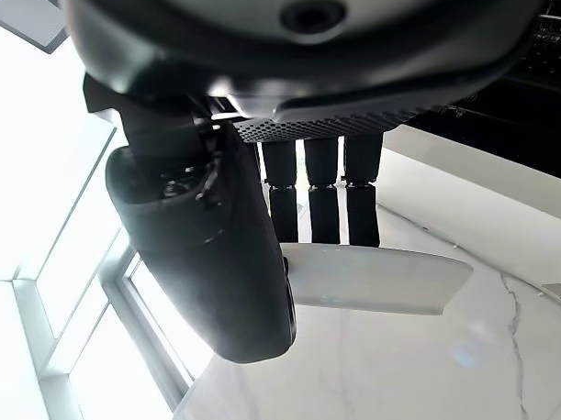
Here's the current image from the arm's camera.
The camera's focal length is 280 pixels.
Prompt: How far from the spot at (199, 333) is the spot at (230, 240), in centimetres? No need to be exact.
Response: 3

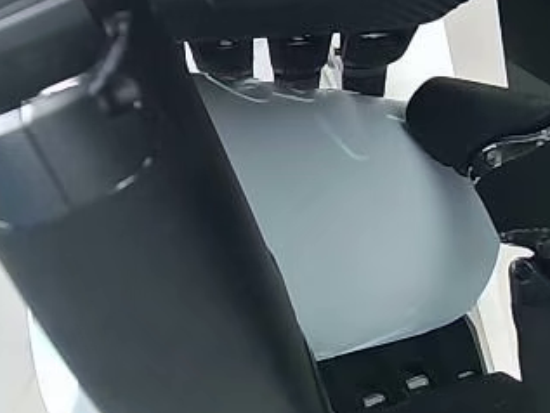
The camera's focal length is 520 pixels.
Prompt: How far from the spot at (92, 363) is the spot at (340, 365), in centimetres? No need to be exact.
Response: 13

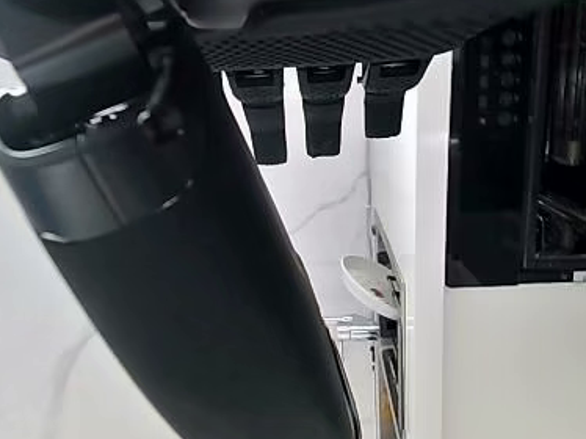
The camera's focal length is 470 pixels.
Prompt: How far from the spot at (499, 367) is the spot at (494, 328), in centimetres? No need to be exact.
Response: 6

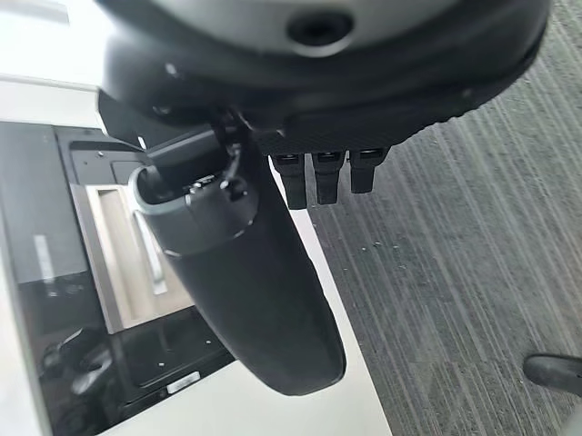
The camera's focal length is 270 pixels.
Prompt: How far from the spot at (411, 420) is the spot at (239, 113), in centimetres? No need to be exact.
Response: 93

